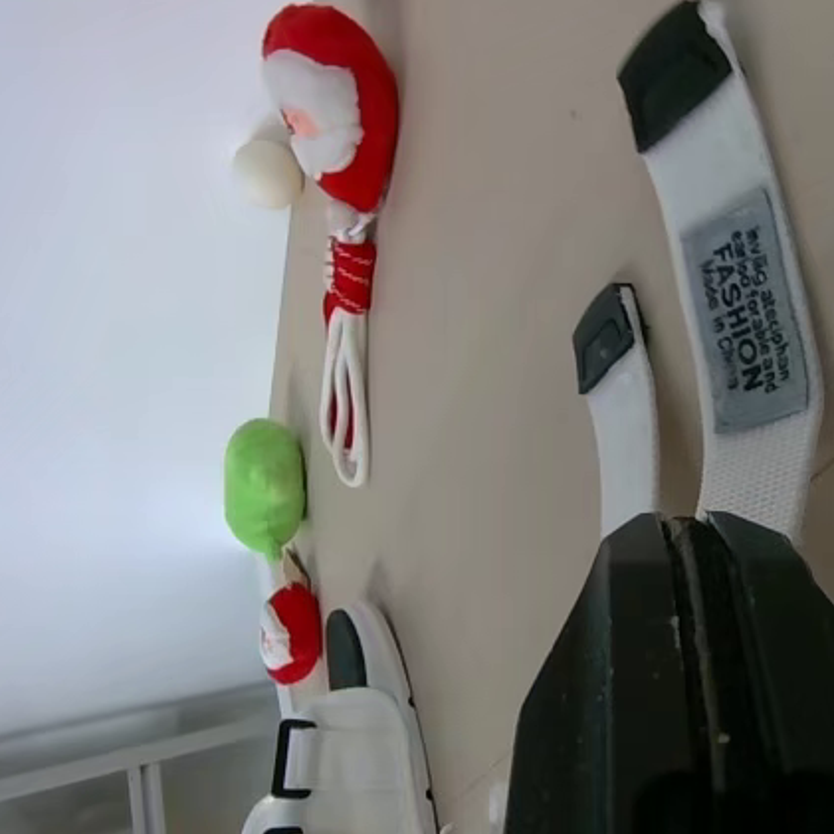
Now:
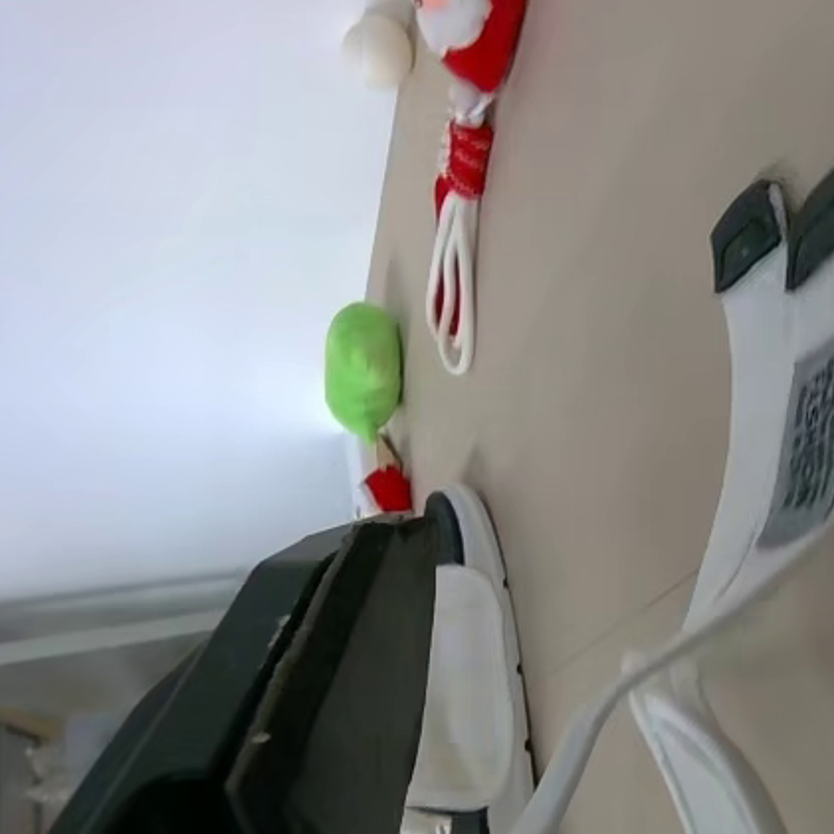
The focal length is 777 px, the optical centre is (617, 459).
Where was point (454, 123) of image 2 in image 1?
[336, 241]
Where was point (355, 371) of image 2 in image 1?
[254, 488]
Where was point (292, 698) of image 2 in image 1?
on the gripper
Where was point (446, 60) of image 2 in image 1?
[322, 183]
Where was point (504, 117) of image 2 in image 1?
[384, 237]
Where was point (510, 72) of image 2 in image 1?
[387, 193]
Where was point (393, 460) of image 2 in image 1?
[300, 577]
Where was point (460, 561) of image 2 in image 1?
[362, 682]
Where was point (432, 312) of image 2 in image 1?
[326, 426]
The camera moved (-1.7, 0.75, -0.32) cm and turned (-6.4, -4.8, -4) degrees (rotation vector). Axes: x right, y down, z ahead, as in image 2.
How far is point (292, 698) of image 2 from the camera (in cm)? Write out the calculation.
Match in image 1: it moves with the camera, so can't triangulate
Estimated depth ≈ 5.8 cm
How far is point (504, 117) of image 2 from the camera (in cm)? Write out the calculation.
Match in image 1: (384, 237)
Lens distortion: small
Corrected for the turn = (384, 237) rotated by (6.4, 4.8, 4) degrees = (465, 131)
Shift in x = 465 - 504 = -39 px
Pixels from centre = 465 - 617 = -152 px
Depth = (focal length × move right - pixels from centre × move ahead) / shift = (777 × (-1.7) - (-152) × (-0.32)) / (-39) = (-1320.9 - 48.64) / (-39) = -1369.54 / (-39) = 35.1 cm
